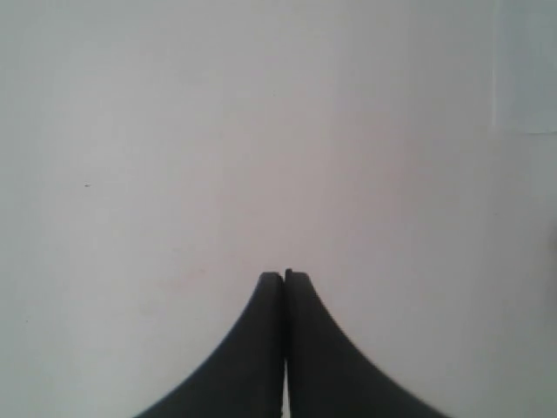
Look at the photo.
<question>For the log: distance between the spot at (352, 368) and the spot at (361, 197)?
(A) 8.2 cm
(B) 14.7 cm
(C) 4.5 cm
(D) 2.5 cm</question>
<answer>(B) 14.7 cm</answer>
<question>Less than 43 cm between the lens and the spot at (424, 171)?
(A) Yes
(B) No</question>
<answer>(A) Yes</answer>
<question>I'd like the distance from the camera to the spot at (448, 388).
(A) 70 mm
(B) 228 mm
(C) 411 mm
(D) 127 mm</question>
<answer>(B) 228 mm</answer>
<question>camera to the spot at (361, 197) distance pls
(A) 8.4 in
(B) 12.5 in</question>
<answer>(A) 8.4 in</answer>
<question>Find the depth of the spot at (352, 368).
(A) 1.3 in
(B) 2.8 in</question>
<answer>(B) 2.8 in</answer>
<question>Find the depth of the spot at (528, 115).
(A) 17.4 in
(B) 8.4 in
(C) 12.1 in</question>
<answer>(B) 8.4 in</answer>
